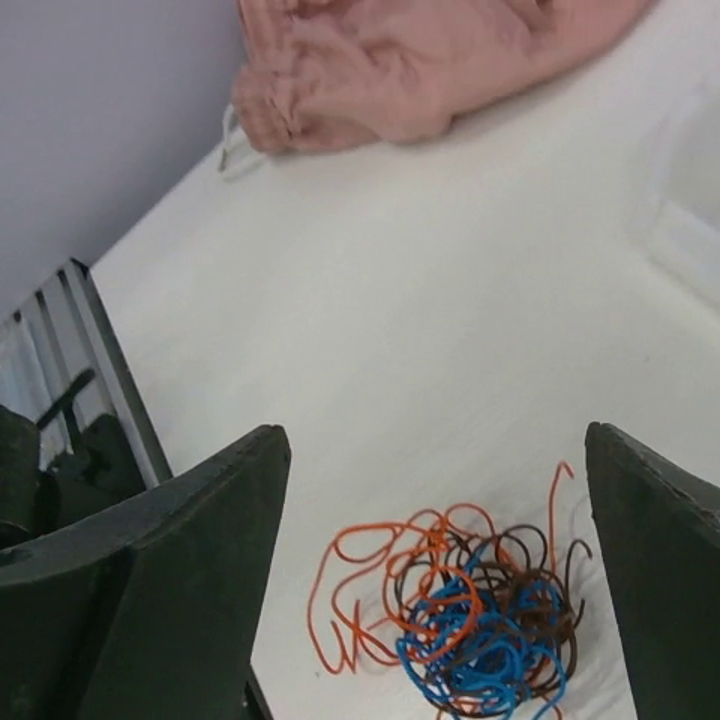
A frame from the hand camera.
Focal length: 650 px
> how far forward must the claw go to be level with the pink cloth at x=365, y=71
Use mm. Roughly is fine.
372 millimetres
> The pink cloth at x=365, y=71 is to the right of the end effector, true? Write 1 for yes and 0 for no.
0
